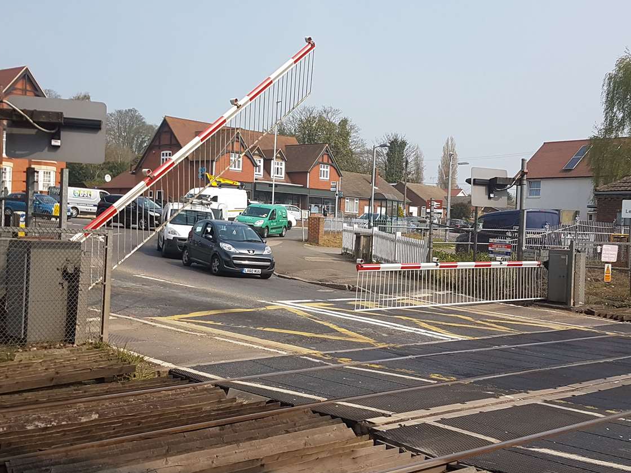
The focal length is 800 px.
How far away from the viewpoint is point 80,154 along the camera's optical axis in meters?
11.3

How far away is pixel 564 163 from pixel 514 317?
53.2m

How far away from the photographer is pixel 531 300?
2031 centimetres

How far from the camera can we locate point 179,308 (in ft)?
52.8

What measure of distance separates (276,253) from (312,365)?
21.0 m

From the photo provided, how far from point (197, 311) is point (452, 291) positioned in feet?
22.4

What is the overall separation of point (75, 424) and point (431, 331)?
28.8ft

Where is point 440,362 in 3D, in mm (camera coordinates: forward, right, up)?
(11301, 1736, -1759)

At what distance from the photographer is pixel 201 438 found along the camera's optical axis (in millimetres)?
6519

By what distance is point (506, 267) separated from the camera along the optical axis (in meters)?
19.9

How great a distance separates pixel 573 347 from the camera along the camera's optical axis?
1355 cm

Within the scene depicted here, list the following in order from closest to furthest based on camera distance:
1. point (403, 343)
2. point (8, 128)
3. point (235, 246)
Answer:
point (8, 128) < point (403, 343) < point (235, 246)

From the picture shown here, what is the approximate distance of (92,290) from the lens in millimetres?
12018

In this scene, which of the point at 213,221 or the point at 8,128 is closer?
the point at 8,128

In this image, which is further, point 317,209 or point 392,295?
point 317,209

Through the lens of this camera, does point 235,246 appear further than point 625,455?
Yes

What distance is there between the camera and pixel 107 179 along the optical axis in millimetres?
18413

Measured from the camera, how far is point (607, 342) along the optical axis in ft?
47.7

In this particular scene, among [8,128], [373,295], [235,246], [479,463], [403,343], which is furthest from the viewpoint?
[235,246]

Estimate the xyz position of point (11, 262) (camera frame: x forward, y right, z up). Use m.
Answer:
(10.22, -3.89, -0.33)

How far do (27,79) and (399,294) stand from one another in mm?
48908

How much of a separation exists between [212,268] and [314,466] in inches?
686

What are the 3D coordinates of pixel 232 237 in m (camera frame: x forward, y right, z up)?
(23.46, -2.43, -0.02)
